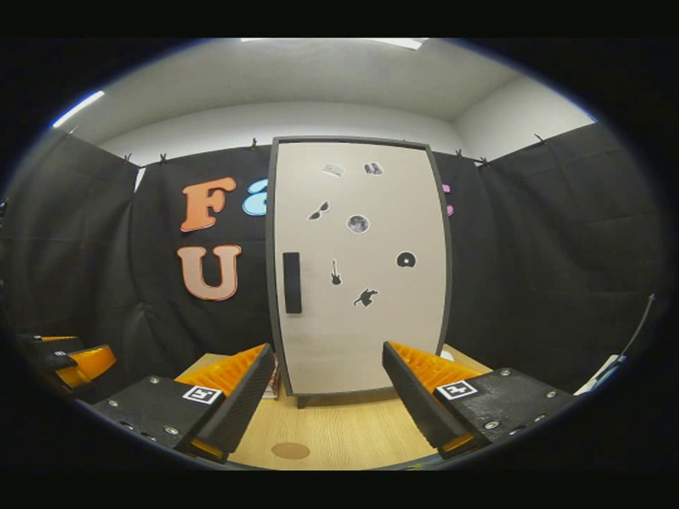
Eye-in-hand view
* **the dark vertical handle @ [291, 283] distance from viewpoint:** 43 cm
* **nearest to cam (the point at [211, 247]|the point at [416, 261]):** The point at [416, 261]
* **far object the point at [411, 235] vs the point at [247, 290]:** The point at [247, 290]
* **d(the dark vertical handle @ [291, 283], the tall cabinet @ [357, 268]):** 14 cm
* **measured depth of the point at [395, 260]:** 46 cm
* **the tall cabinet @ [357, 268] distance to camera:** 46 cm
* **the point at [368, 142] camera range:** 51 cm
